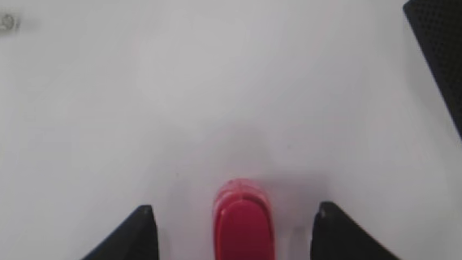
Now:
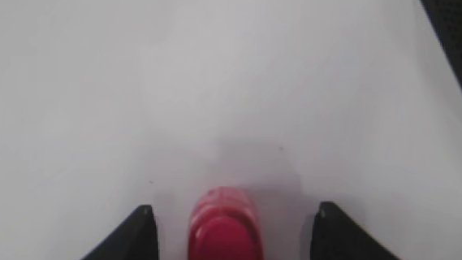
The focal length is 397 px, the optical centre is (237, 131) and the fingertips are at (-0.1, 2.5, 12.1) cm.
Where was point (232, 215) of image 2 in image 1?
[250, 199]
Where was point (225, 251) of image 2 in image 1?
[244, 228]
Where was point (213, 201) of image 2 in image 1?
[233, 189]
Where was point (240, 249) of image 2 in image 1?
[257, 226]
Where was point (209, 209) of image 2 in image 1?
[230, 194]
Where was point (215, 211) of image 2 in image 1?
[236, 196]
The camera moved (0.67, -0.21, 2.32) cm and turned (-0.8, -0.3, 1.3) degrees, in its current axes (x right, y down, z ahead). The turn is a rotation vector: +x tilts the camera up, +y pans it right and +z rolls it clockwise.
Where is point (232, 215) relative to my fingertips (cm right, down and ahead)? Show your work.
Match in image 1: (250, 199)
Lens distortion: small
Without the rotation = (250, 199) rotated by (0.8, 0.3, -1.3) degrees = (254, 193)
Shift in x = 254 - 232 = 22 px
Pixels from centre = 254 - 237 = 17 px
Depth = (focal length * move right - pixels from centre * move ahead) / shift = (397 * 0.67 - 17 * 2.32) / 22 = (265.99 - 39.44) / 22 = 226.55 / 22 = 10.3 cm
Right of the camera = (x - centre x) * depth / focal length = (232 - 237) * 10.3 / 397 = -0.1 cm
Down from the camera = (y - centre y) * depth / focal length = (215 - 131) * 10.3 / 397 = 2.2 cm
From the fingertips = (right, down, depth) - fingertips = (-0.1, 2.2, 10.3) - (-0.1, 2.5, 12.1) = (0.0, -0.3, -1.8) cm
Would closing now pinch that exact spot? maybe
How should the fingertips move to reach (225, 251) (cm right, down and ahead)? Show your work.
Match in image 1: (244, 228)
Lens distortion: small
Without the rotation = (244, 228) rotated by (0.8, 0.3, -1.3) degrees = (248, 222)
Shift in y = 222 - 251 = -29 px
Pixels from centre = 222 - 131 = 91 px
Depth = (focal length * move down - pixels from centre * move ahead) / shift = (397 * (-0.21) - 91 * 2.32) / (-29) = (-83.37 - 211.12) / (-29) = -294.49 / (-29) = 10.2 cm
Right of the camera = (x - centre x) * depth / focal length = (225 - 237) * 10.2 / 397 = -0.3 cm
Down from the camera = (y - centre y) * depth / focal length = (251 - 131) * 10.2 / 397 = 3.1 cm
From the fingertips = (right, down, depth) - fingertips = (-0.3, 3.1, 10.2) - (-0.1, 2.5, 12.1) = (-0.2, 0.6, -1.9) cm
Would closing now pinch that exact spot? yes
